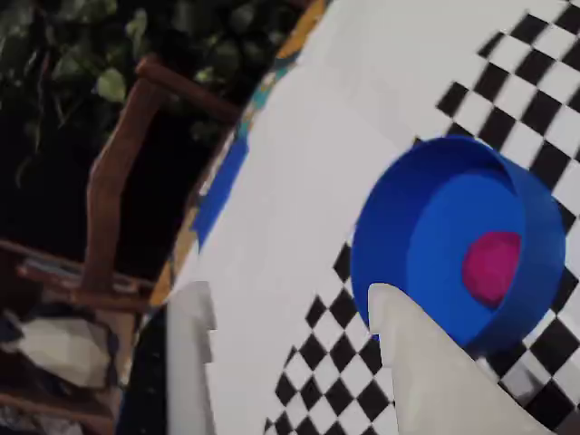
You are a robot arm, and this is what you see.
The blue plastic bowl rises 4.1 cm from the tabletop.
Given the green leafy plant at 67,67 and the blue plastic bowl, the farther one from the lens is the green leafy plant.
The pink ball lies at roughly 20.9 cm from the camera.
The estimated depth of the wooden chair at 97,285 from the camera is 67.4 cm.
